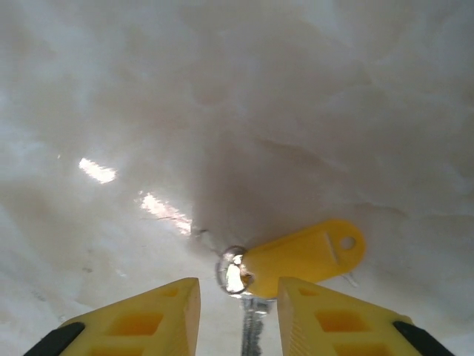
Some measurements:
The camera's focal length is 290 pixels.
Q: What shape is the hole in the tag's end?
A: The hole is round.
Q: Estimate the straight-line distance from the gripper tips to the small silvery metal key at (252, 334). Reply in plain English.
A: The distance from the fingertips to the small silvery metal key at (252, 334) is 43 mm.
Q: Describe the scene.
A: A yellow tag with a metal ring and a silvery key lies on a pale, glossy surface. Two yellow gripper fingers reach in from the bottom edge, close to the key. Bright reflections shine on the surface to the left.
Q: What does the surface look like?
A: It is a glossy, pale grey-beige surface with a marble-like pattern.
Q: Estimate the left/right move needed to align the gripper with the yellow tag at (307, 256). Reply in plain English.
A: Laterally, the yellow tag at (307, 256) lies away from the gripper tips by 26 mm right.
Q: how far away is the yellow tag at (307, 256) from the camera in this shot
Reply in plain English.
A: In this image, the depth of the yellow tag at (307, 256) is roughly 110 mm.
